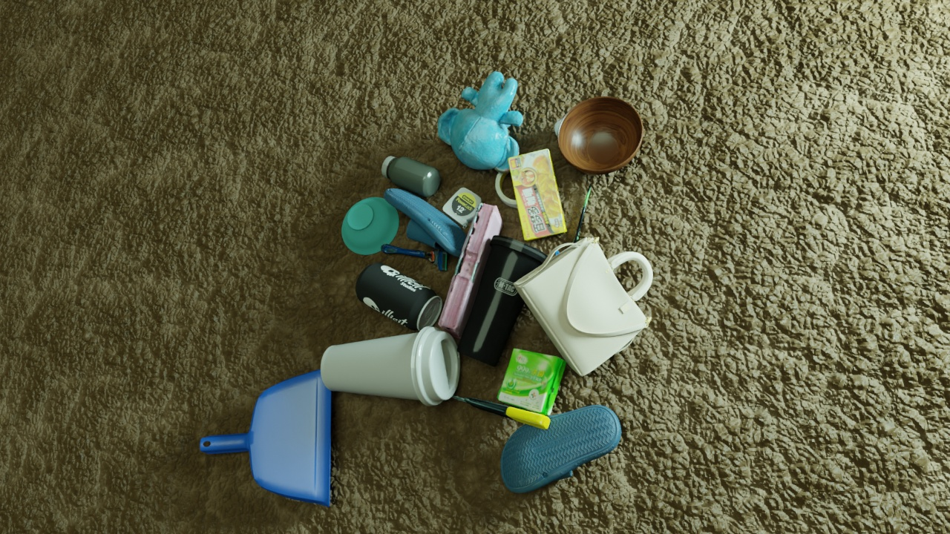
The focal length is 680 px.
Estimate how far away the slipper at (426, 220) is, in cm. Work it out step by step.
Opposite edges: (388, 188), (461, 250)
Physical size across the view ≈ 17.6 cm
Size in pixels = √((461 - 388)² + (250 - 188)²) = 96 px
Distance = focal length · physical size / size in pixels = 680 · 17.6 / 96 = 124.7 cm
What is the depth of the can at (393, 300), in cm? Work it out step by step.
Opposite edges: (358, 275), (438, 318)
Physical size across the view ≈ 16.2 cm
Size in pixels = √((438 - 358)² + (318 - 275)²) = 91 px
Distance = focal length · physical size / size in pixels = 680 · 16.2 / 91 = 121.1 cm
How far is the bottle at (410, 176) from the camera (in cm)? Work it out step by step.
Opposite edges: (382, 163), (438, 186)
Physical size across the view ≈ 11.7 cm
Size in pixels = √((438 - 382)² + (186 - 163)²) = 61 px
Distance = focal length · physical size / size in pixels = 680 · 11.7 / 61 = 130.4 cm
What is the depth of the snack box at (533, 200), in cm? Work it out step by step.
Opposite edges: (527, 153), (545, 237)
Physical size across the view ≈ 15.3 cm
Size in pixels = √((545 - 527)² + (237 - 153)²) = 86 px
Distance = focal length · physical size / size in pixels = 680 · 15.3 / 86 = 121.0 cm
